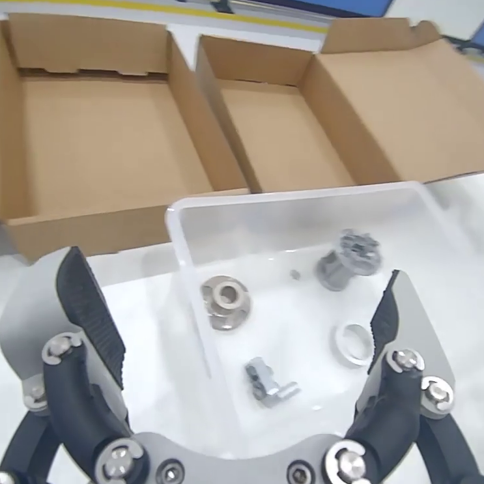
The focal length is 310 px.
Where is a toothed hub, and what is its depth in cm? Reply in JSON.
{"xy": [350, 258], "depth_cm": 31.7}
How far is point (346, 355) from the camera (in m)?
0.326
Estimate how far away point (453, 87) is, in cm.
50.7
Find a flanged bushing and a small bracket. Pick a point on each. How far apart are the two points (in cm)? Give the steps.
Flanged bushing: pixel (223, 298), depth ≈ 31.8 cm
Small bracket: pixel (269, 382), depth ≈ 27.7 cm
Difference in the image plane ≈ 8.1 cm
Depth difference = 31.8 - 27.7 = 4.1 cm
Straight-line distance = sqrt(difference in the image plane^2 + depth difference^2) = sqrt(8.1^2 + 4.1^2) = 9.1 cm
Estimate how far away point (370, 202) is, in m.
0.365
